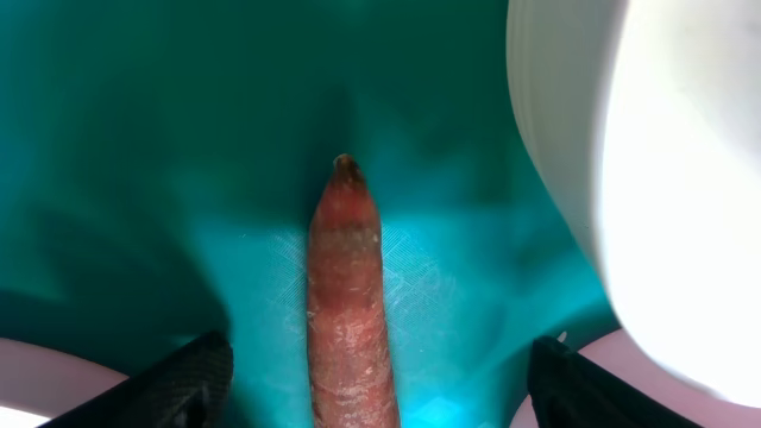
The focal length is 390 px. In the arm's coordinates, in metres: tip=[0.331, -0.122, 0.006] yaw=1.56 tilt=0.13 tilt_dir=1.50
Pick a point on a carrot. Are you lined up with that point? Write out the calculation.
Carrot: at (350, 356)
Where the gripper would land: (377, 351)
Gap right in the image ≈ -0.007 m
Gap up in the image ≈ 0.006 m
Image right, in the arm's axes = (cos(yaw), sin(yaw)) = (cos(1.56), sin(1.56)) = (0.011, 1.000)
Image up, in the arm's axes = (-sin(yaw), cos(yaw)) = (-1.000, 0.011)
Move = gap right * image right + gap up * image up = -0.007 * (0.011, 1.000) + 0.006 * (-1.000, 0.011) = (-0.006, -0.007) m
Target = tip + move = (0.331, -0.122) + (-0.006, -0.007) = (0.325, -0.129) m
Length of the move = sqrt((-0.006)^2 + (-0.007)^2) = 0.009 m
Lined up (within 0.02 m)? 0.009 < 0.02, so yes
